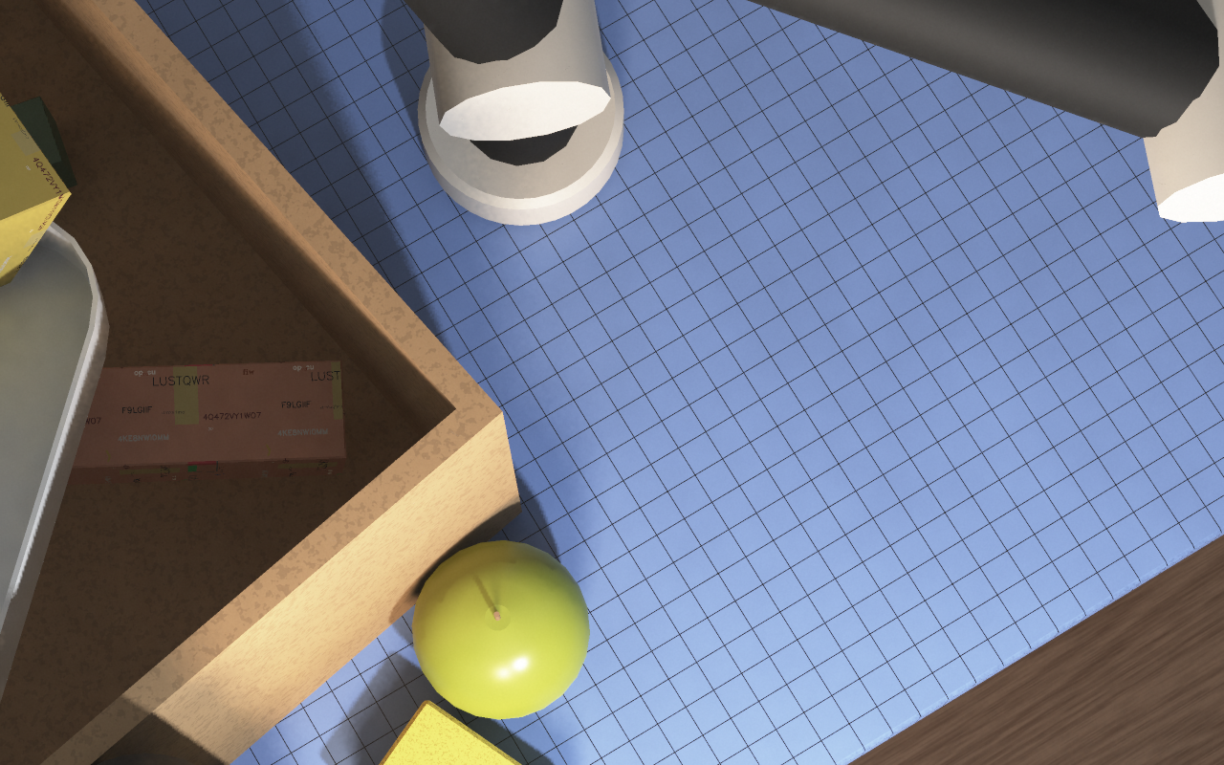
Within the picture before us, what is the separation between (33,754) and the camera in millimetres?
1342

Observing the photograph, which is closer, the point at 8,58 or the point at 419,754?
the point at 419,754

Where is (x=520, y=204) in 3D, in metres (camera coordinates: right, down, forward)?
(-0.043, -0.083, 1.368)

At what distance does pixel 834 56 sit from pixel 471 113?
0.244 metres

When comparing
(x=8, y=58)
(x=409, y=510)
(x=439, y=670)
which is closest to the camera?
(x=409, y=510)

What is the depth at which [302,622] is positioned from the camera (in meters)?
1.203

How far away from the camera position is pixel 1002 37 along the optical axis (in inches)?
40.54

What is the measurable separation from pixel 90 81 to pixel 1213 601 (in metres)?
0.938

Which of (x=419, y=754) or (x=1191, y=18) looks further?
(x=419, y=754)

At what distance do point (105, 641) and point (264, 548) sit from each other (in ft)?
0.276

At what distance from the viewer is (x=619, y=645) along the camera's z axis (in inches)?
53.34

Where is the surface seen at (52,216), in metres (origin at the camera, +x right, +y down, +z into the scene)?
(-0.229, -0.068, 1.198)

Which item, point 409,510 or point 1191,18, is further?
point 409,510

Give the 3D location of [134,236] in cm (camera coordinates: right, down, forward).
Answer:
(-22.8, -7.0, 139.7)

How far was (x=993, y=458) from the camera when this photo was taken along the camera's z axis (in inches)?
54.08

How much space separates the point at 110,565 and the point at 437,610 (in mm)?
171

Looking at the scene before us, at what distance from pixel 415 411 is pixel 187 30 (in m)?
0.250

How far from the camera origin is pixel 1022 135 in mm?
1409

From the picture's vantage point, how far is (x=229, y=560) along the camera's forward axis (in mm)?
1362

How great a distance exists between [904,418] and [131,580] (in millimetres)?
369

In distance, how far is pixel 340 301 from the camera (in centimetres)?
123.0

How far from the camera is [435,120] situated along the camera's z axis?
137.5 cm

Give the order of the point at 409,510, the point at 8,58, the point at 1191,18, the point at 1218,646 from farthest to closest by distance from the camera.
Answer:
the point at 1218,646, the point at 8,58, the point at 409,510, the point at 1191,18
